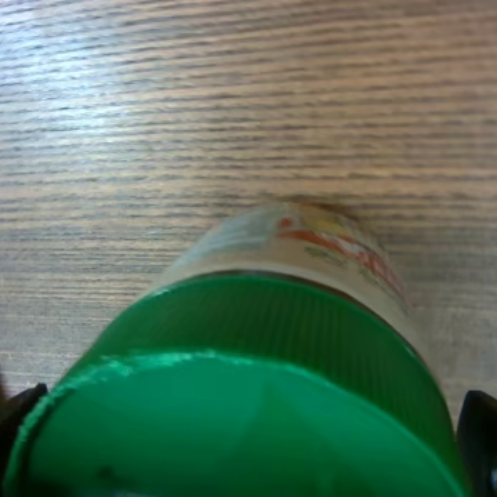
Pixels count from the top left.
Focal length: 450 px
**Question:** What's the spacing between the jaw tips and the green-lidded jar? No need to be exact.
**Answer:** 5 cm

